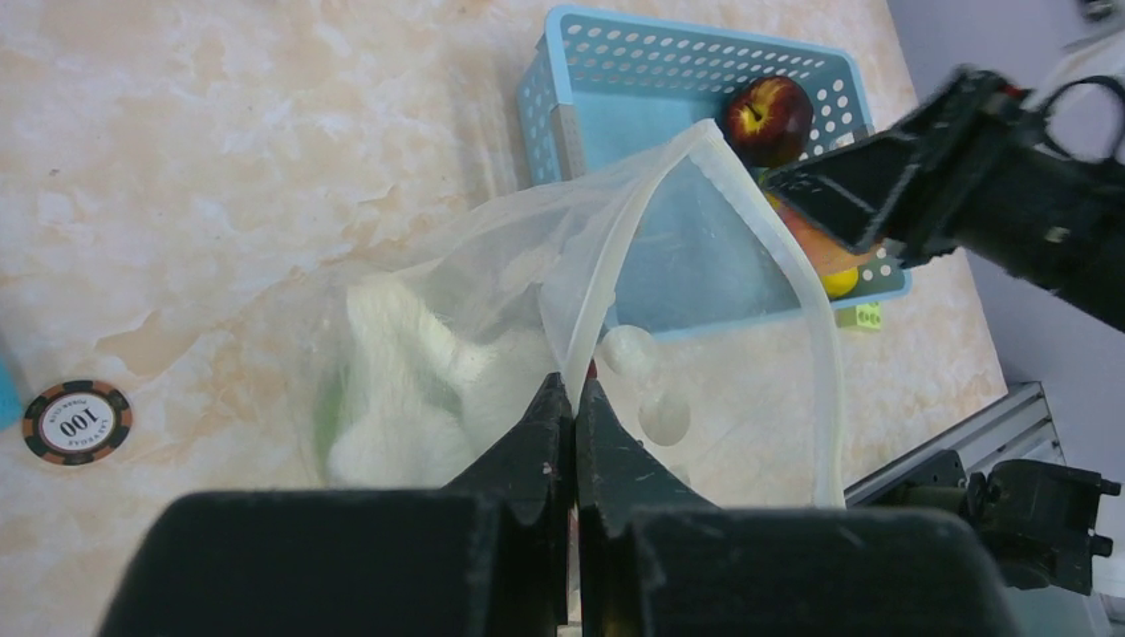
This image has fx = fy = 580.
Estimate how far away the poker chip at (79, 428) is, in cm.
27.6
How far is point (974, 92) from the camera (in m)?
0.262
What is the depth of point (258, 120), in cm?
33.1
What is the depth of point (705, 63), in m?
0.431
